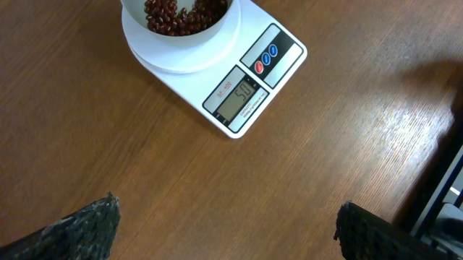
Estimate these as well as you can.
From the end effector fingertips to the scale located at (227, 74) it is 8.7 inches.
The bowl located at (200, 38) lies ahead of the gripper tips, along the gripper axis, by 7.5 inches.
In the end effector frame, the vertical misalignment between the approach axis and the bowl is 2.0 inches up.
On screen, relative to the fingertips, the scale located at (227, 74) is higher.
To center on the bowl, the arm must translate left.
